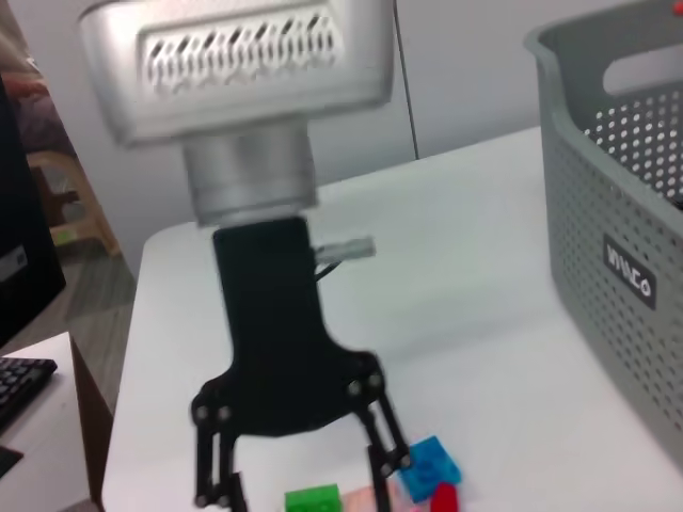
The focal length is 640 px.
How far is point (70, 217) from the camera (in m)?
2.512
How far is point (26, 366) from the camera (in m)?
0.888
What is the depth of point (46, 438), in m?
0.800
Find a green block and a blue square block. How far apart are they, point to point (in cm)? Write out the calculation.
Green block: pixel (328, 496), depth ≈ 37.8 cm
Blue square block: pixel (432, 468), depth ≈ 38.1 cm
Gap in the image plane ≈ 6.3 cm
Depth gap = 38.1 − 37.8 = 0.3 cm
Distance = √(gap in the image plane² + depth gap²) = √(6.3² + 0.3²) = 6.3 cm
